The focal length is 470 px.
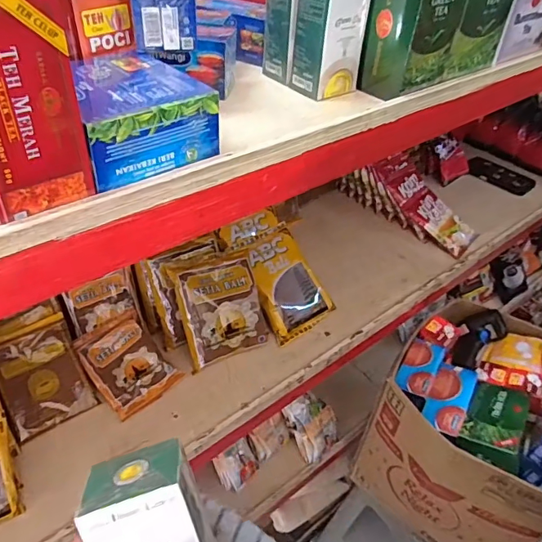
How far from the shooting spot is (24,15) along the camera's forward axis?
0.24 meters

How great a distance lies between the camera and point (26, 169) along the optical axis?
0.28 metres

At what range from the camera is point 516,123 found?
1.24 metres

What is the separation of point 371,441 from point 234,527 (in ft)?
2.08

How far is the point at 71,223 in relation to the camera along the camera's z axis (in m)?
0.32

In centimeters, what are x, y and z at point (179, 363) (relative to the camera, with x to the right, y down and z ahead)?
(-14.3, 14.3, 73.6)

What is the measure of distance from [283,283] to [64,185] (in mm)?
511

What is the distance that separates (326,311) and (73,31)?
22.66 inches

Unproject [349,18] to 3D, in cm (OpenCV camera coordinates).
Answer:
(8.0, -25.8, 47.0)

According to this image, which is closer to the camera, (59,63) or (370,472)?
(59,63)

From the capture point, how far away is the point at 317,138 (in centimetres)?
44.0

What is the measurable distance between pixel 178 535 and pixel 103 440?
39.1 centimetres

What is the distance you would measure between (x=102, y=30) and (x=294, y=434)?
2.862 ft

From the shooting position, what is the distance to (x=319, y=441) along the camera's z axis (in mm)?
1015

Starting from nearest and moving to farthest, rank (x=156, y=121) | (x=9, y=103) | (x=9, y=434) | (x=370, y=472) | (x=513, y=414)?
(x=9, y=103) < (x=156, y=121) < (x=9, y=434) < (x=513, y=414) < (x=370, y=472)

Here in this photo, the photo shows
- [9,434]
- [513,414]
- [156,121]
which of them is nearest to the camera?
[156,121]

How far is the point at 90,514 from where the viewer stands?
10.53 inches

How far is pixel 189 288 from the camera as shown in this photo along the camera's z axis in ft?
2.29

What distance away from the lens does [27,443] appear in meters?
0.60

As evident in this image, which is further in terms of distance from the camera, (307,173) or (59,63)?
(307,173)

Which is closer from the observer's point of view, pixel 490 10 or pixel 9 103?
pixel 9 103

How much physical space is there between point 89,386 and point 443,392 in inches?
22.33

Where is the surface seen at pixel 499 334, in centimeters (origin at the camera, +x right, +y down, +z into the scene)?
(44.1, 12.1, 94.5)
